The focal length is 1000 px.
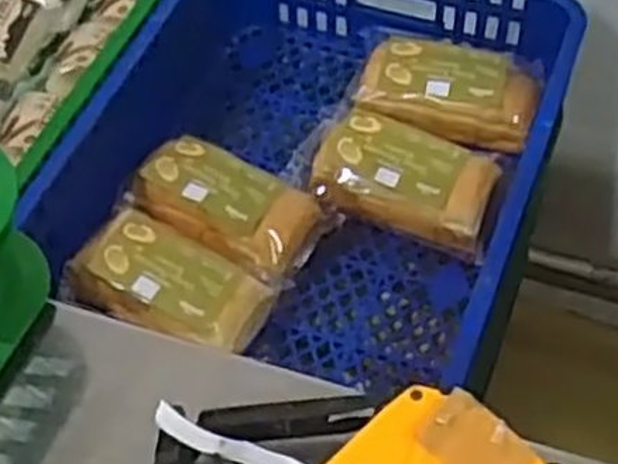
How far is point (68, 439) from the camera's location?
20.87 inches

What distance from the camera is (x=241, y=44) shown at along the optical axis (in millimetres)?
1188

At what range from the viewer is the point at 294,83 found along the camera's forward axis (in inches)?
45.91

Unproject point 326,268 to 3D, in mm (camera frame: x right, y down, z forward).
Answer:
(18, 37, 1007)

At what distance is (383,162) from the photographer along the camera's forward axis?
1.00 meters

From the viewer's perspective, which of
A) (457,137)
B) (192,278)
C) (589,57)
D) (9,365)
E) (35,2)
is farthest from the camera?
(589,57)

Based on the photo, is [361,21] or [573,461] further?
[361,21]

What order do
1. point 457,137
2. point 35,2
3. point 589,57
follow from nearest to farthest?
1. point 457,137
2. point 35,2
3. point 589,57

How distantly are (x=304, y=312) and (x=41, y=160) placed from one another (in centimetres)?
28.7

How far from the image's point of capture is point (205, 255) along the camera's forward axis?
3.132 ft

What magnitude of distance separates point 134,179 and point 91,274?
0.13 metres

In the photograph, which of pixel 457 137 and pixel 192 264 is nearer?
pixel 192 264

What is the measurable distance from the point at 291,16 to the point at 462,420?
79.7 centimetres

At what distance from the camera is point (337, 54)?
1175mm

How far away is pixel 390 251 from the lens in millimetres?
1027

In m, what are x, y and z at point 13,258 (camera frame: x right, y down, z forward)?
(-0.158, 0.014, 0.539)

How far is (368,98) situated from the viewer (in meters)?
1.05

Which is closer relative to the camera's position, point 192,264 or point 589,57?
point 192,264

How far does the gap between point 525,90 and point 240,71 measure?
33.2cm

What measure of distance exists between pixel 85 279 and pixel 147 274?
61 mm

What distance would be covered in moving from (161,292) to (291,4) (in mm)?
412

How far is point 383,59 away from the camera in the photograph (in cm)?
108.8

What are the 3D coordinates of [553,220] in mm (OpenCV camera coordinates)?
(358, -17, 1464)
